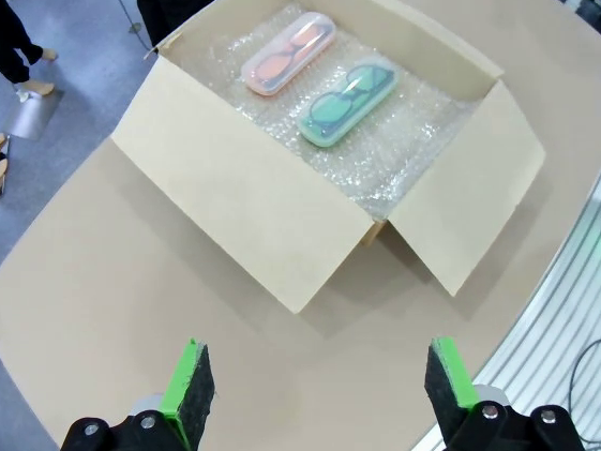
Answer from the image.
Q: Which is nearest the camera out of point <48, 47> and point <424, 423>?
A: point <424, 423>
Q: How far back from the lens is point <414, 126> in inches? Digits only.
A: 19.7
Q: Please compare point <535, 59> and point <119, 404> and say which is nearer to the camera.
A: point <119, 404>
